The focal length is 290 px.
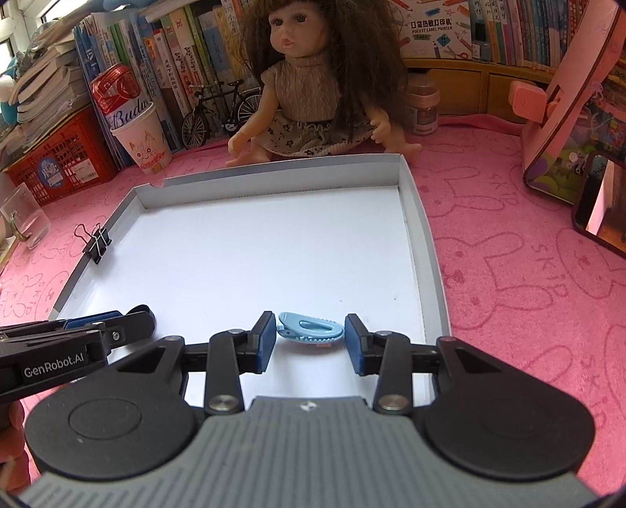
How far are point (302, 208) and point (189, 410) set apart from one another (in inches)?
8.76

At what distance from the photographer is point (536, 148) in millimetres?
207

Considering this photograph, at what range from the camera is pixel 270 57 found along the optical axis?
0.937 ft

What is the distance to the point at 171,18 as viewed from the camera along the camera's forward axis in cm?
29.5

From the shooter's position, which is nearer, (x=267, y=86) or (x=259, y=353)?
(x=259, y=353)

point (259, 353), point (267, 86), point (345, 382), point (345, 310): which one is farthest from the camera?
point (267, 86)

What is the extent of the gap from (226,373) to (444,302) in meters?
0.11

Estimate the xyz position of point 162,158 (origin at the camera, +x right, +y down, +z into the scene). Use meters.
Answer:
(-0.226, -0.139, 0.392)

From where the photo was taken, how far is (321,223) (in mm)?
243

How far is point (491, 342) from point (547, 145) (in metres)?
0.19

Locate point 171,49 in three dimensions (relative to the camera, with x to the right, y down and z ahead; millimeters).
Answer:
(-213, -308, 334)

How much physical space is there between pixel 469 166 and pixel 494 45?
21.6 cm

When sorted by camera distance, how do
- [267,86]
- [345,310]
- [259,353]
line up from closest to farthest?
[259,353] → [345,310] → [267,86]

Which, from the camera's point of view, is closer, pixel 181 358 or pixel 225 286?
pixel 181 358

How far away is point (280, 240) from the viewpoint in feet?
0.78

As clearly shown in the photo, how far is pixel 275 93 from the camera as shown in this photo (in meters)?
0.31

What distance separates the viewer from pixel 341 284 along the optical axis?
0.652ft

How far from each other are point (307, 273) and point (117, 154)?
458 mm

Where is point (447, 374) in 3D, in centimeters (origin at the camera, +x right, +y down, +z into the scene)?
(3.7, 3.4, 6.7)

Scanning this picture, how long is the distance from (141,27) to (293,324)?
476 mm

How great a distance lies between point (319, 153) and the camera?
315 mm

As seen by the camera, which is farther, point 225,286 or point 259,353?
point 225,286

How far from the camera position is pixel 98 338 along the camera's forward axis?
11.1 cm
